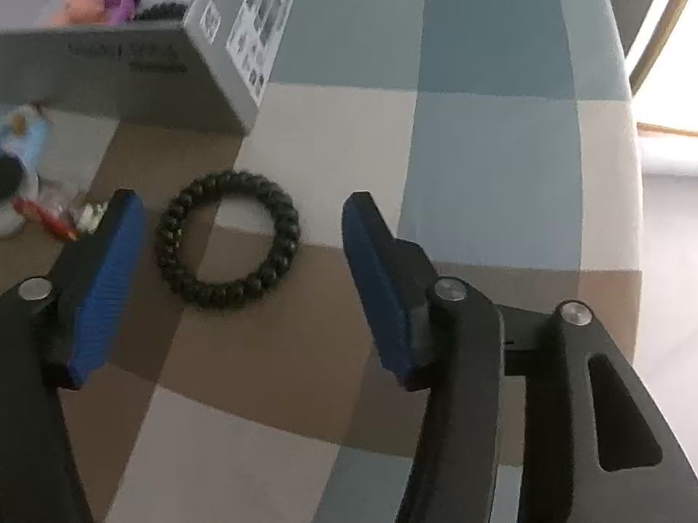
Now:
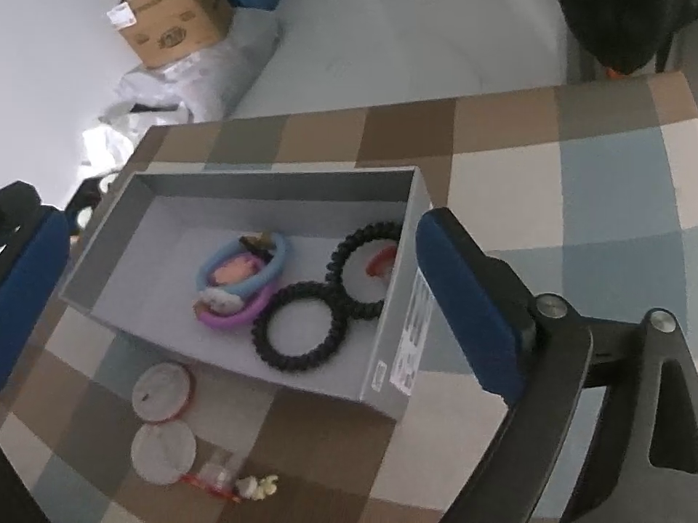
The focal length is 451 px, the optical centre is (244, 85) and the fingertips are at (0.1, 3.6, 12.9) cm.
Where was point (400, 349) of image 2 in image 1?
[240, 18]
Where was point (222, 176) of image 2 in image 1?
out of view
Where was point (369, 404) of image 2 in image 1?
[200, 53]
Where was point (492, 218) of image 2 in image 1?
out of view
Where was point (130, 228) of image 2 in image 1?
out of view
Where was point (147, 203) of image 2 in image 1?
out of view
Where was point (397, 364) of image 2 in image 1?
[237, 33]
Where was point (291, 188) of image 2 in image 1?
out of view
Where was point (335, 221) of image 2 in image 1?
out of view
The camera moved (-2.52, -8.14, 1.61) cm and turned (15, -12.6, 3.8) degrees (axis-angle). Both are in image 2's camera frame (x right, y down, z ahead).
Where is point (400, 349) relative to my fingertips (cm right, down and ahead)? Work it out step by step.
In image 1: (240, 18)
Lens distortion: too large to triangulate
Estimated depth ≈ 14.1 cm
Right of the camera ≈ 5.8 cm
Down from the camera ≈ 10.0 cm
From the fingertips = (right, down, depth) - fingertips = (5.8, 10.0, 14.1) - (0.1, 3.6, 12.9) = (5.7, 6.4, 1.2) cm
Between the fingers? no
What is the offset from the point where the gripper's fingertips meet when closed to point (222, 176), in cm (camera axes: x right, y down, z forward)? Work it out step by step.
In image 1: out of view, so can't triangulate
Estimated depth ≈ 23.8 cm
Right of the camera = (x - centre x) * depth / focal length = (222 - 244) * 23.8 / 451 = -1.2 cm
Down from the camera = (y - centre y) * depth / focal length = (176 - 85) * 23.8 / 451 = 4.8 cm
From the fingertips = (right, down, depth) - fingertips = (-1.2, 4.8, 23.8) - (0.1, 3.6, 12.9) = (-1.3, 1.2, 10.9) cm
Between the fingers? no
